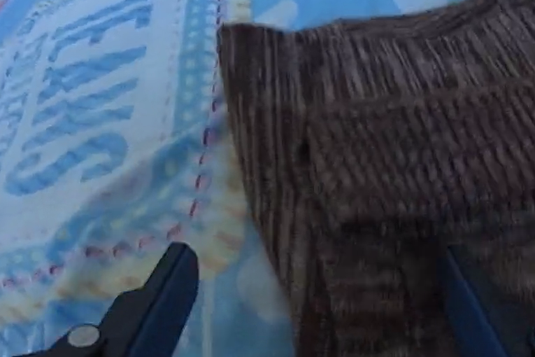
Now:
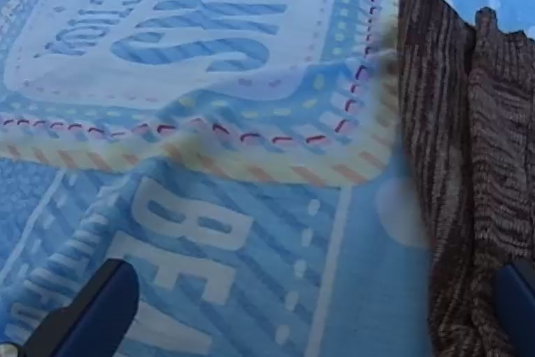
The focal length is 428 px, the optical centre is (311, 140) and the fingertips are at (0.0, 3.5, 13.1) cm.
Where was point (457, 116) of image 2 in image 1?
[299, 160]
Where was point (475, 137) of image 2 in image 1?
[321, 182]
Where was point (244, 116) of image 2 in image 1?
[112, 228]
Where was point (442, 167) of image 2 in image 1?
[286, 236]
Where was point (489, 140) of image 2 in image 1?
[340, 178]
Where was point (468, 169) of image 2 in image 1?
[314, 228]
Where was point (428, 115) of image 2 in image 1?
[267, 173]
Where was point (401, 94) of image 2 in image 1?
[238, 155]
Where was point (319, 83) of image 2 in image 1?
[170, 167]
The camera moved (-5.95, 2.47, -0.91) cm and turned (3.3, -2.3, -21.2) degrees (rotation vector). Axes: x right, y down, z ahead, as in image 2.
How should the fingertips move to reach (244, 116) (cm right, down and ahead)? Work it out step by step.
In image 1: (112, 228)
Lens distortion: too large to triangulate
Depth by eye ≈ 17.6 cm
Right of the camera = (x − centre x) × depth / focal length = (244 − 311) × 17.6 / 428 = -2.8 cm
Down from the camera = (y − centre y) × depth / focal length = (116 − 140) × 17.6 / 428 = -1.0 cm
From the fingertips = (right, down, depth) − fingertips = (-2.8, -1.0, 17.6) − (0.0, 3.5, 13.1) = (-2.8, -4.5, 4.5) cm
Between the fingers? no
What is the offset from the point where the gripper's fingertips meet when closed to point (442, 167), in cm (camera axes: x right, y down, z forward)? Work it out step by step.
In image 1: (286, 236)
Lens distortion: small
Without the rotation = (286, 236) rotated by (-3.3, 2.3, 21.2) degrees = (265, 249)
Disparity in x = 265 − 442 = -177 px
Pixels from centre = 265 − 311 = -46 px
Depth = (focal length × move right − pixels from centre × move ahead) / disparity = (428 × (-5.95) − (-46) × (-0.91)) / (-177) = (-2546.6 − 41.86) / (-177) = -2588.46 / (-177) = 14.6 cm
Right of the camera = (x − centre x) × depth / focal length = (442 − 311) × 14.6 / 428 = 4.5 cm
Down from the camera = (y − centre y) × depth / focal length = (167 − 140) × 14.6 / 428 = 0.9 cm
From the fingertips = (right, down, depth) − fingertips = (4.5, 0.9, 14.6) − (0.0, 3.5, 13.1) = (4.5, -2.6, 1.5) cm
Between the fingers? no
